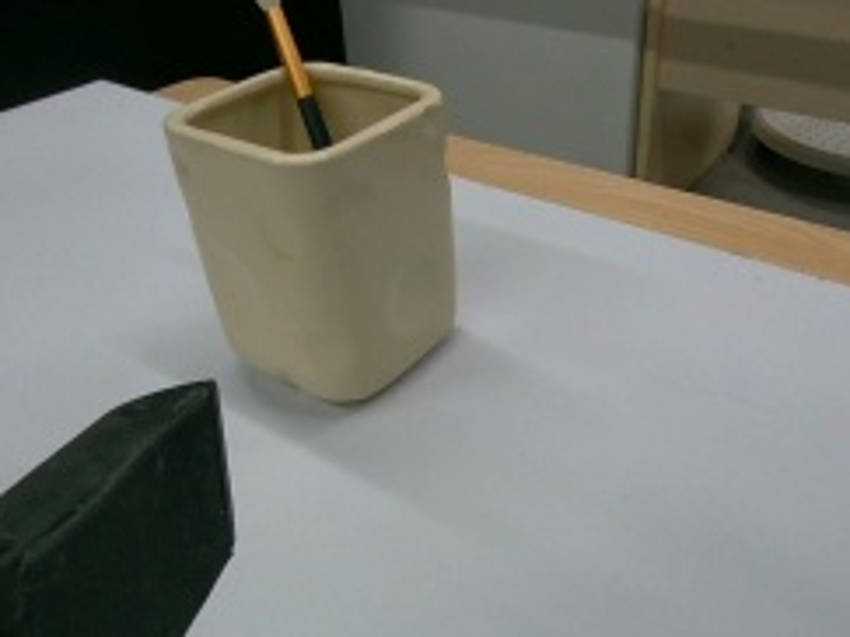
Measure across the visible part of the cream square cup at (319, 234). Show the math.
Real size ~ 9.7 cm
Opposite edges: (203, 268), (448, 197)
Size in pixels = sqrt((448 - 203)**2 + (268 - 197)**2) = 255 px
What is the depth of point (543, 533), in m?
0.252
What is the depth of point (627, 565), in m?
0.242
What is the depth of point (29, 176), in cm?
49.1
